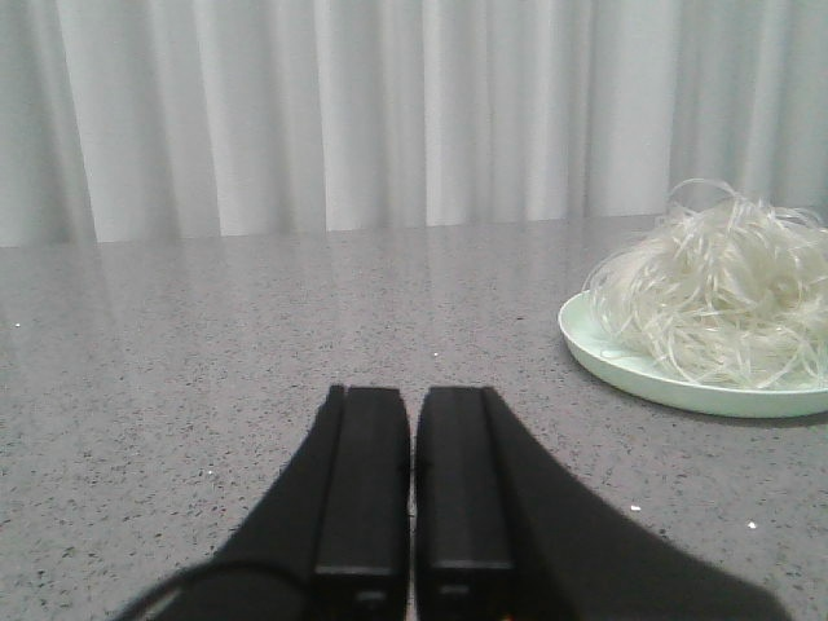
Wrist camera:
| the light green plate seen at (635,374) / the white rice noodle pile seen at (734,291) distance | 0.08 m. |
